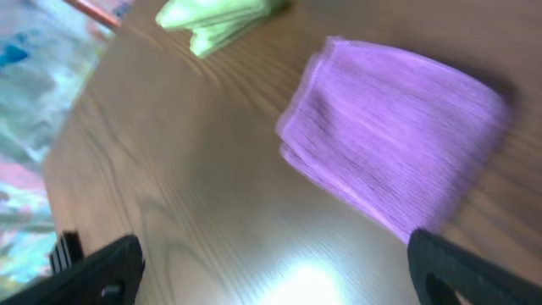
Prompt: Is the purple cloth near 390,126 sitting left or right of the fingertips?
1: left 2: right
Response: 2

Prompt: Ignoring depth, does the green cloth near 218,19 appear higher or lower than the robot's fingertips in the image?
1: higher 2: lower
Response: 1

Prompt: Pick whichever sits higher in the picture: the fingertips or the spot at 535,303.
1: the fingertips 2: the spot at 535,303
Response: 1

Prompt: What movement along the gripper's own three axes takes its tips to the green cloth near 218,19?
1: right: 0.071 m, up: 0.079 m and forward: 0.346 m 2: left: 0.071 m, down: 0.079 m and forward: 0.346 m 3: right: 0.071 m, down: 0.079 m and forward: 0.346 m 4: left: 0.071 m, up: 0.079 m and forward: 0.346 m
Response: 4

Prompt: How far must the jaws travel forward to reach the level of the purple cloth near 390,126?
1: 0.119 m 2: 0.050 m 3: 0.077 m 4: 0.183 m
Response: 1

